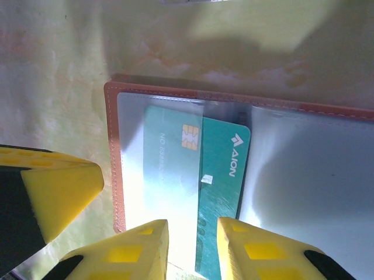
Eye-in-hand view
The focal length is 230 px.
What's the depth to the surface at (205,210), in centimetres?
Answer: Around 11.0 centimetres.
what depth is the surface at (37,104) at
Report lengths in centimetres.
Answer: Around 18.2 centimetres.
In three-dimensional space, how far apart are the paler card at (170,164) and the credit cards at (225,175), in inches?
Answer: Around 1.2 inches.
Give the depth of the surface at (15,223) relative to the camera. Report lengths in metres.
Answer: Around 0.095 metres.
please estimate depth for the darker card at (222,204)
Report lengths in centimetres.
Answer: Around 10.5 centimetres.
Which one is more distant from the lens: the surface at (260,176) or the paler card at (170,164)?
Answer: The paler card at (170,164).
